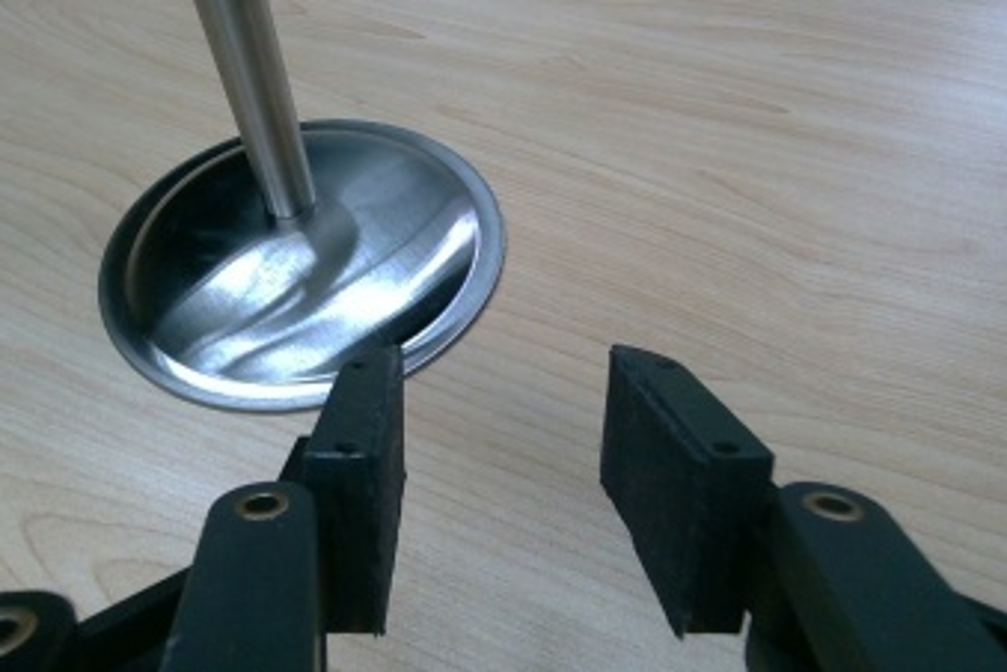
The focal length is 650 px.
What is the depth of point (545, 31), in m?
0.33
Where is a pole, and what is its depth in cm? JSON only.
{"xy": [253, 102], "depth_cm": 19.3}
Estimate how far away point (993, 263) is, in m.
0.22
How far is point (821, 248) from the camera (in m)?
0.23
